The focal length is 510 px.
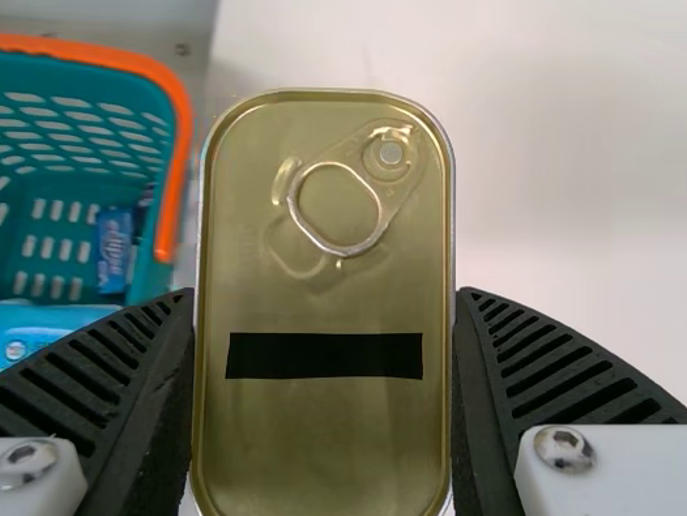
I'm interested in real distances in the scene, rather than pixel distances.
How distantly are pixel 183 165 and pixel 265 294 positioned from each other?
0.195 m

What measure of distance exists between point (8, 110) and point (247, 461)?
15.43 inches

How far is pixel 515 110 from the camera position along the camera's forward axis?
0.354 metres

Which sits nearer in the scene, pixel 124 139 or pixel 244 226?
pixel 244 226

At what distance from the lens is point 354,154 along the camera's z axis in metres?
0.118

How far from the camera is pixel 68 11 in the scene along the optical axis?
50.7 centimetres

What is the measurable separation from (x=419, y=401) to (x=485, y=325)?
22 mm

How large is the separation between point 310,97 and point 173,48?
18.58 inches

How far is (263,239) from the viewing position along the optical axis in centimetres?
11.7

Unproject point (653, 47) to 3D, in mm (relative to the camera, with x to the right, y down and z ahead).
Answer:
(228, -154, 362)

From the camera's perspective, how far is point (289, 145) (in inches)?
4.70

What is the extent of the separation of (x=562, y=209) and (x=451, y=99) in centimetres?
10.8

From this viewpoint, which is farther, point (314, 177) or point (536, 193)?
point (536, 193)

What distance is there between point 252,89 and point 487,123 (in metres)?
0.168

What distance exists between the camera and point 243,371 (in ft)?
0.376

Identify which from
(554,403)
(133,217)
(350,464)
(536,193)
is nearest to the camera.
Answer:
(554,403)

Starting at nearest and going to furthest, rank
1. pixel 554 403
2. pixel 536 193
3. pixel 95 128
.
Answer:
pixel 554 403 < pixel 536 193 < pixel 95 128

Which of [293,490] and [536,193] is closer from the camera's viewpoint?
[293,490]

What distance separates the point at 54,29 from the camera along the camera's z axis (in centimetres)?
52.1

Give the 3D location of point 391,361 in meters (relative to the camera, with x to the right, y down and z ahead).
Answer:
(0.011, 0.023, 0.113)

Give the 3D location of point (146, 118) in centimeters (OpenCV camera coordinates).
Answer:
(-13.9, -9.9, 36.4)

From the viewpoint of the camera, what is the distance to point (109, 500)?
70mm

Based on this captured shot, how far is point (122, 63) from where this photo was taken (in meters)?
0.317
